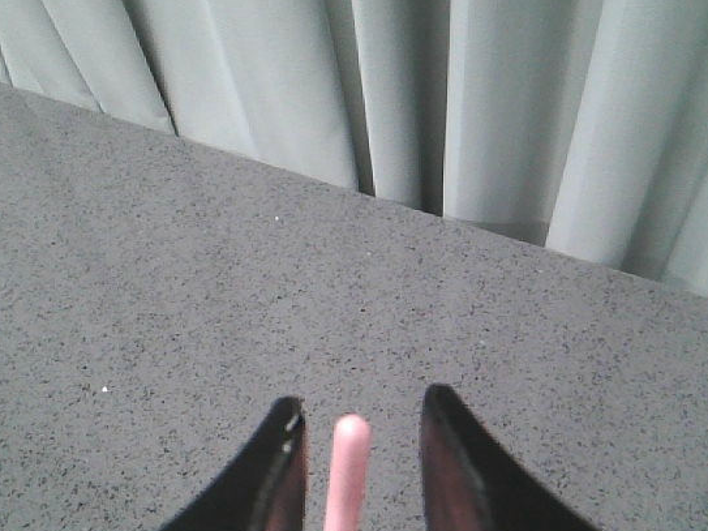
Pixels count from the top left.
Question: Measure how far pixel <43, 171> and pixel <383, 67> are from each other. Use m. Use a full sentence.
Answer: Pixel <43, 171> and pixel <383, 67> sit about 0.337 meters from each other.

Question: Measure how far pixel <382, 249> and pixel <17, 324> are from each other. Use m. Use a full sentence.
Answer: Pixel <382, 249> and pixel <17, 324> sit about 0.266 meters from each other.

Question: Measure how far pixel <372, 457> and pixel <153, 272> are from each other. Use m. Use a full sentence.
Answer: Pixel <372, 457> and pixel <153, 272> sit about 0.226 meters from each other.

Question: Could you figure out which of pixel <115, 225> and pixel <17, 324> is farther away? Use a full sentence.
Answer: From the camera's viewpoint, the farther of pixel <115, 225> and pixel <17, 324> is pixel <115, 225>.

